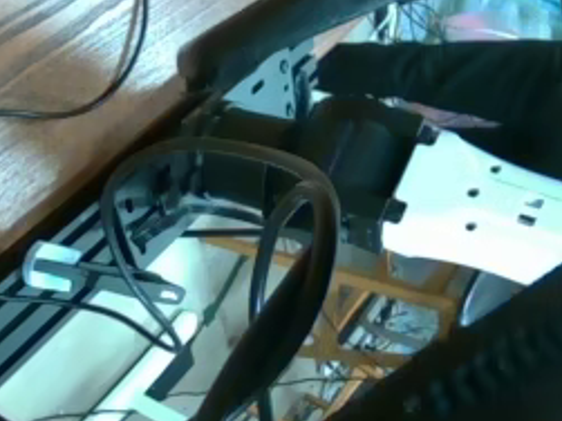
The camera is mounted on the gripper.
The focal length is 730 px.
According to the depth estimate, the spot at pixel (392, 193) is forty-two centimetres from the camera.
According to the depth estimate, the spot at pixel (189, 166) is forty-eight centimetres from the camera.
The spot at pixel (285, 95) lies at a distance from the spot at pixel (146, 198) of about fifteen centimetres.
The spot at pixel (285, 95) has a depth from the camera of fifty-five centimetres.
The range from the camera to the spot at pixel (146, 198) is forty-five centimetres.
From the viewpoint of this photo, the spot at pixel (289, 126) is forty-six centimetres away.
